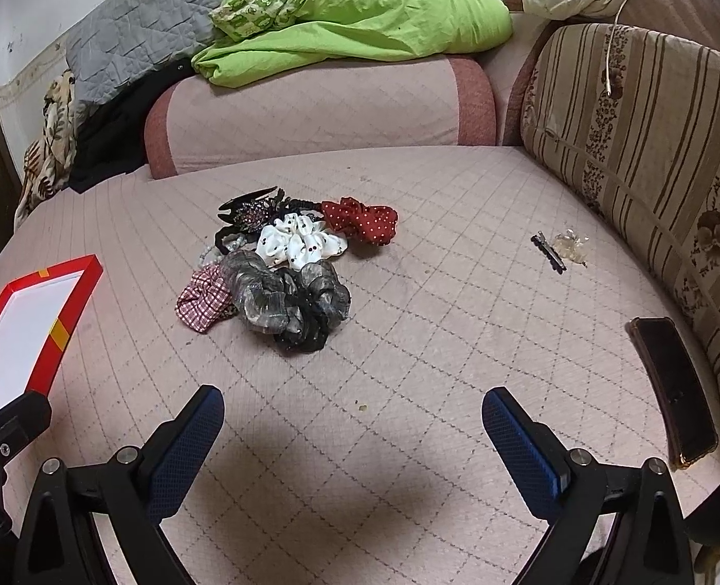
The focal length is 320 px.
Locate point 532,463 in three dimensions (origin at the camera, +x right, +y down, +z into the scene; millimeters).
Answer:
(47, 46, 68)

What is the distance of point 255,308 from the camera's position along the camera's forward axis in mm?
206

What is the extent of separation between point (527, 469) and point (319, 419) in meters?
0.16

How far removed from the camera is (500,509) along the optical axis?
14.8cm

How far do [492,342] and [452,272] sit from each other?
9.1 centimetres

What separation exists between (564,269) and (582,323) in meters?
0.08

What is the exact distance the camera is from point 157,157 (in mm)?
563

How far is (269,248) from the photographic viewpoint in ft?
1.00

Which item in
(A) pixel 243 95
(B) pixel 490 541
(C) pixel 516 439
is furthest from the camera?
(A) pixel 243 95

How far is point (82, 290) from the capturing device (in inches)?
11.14

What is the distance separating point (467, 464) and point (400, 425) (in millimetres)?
53

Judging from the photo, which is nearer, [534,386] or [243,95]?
[534,386]

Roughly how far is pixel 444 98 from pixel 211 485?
0.70 meters

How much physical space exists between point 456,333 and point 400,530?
15.8 centimetres

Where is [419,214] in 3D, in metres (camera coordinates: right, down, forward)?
(0.074, -0.096, 0.378)

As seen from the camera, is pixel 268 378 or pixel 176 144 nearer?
pixel 268 378

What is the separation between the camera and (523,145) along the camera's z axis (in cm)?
60.2

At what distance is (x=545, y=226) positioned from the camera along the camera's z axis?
362 millimetres

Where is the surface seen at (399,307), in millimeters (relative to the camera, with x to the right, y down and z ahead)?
(35, 13, 276)

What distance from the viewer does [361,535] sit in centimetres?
14.6

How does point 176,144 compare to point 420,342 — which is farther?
point 176,144

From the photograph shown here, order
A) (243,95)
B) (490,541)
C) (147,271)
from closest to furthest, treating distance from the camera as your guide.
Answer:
(490,541) < (147,271) < (243,95)

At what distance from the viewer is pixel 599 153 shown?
0.35m
